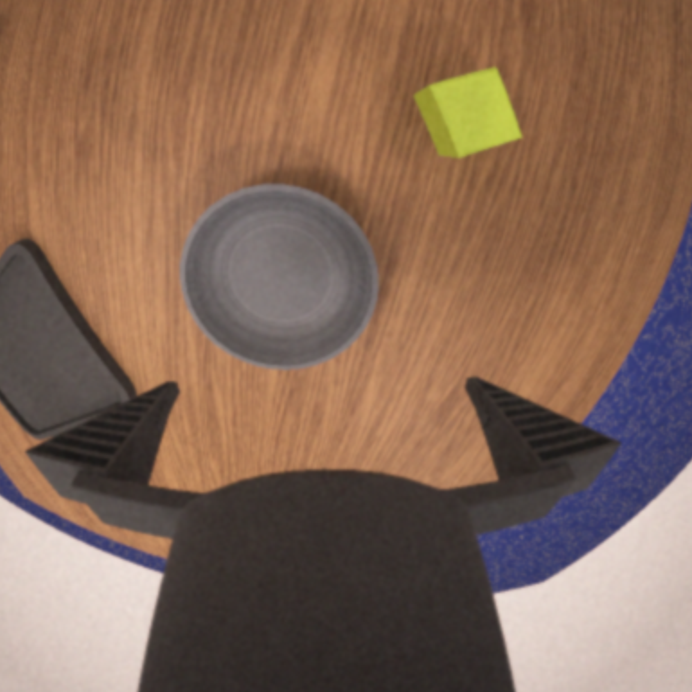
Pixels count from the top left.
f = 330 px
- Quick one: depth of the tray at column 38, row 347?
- 7.6 inches
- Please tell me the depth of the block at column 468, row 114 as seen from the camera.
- 4.0 inches
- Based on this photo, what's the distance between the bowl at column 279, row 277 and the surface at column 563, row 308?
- 7.1 inches
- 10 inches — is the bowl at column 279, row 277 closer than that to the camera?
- yes
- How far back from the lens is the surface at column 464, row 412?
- 9.3 inches
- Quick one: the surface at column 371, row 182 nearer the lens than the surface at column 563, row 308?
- yes
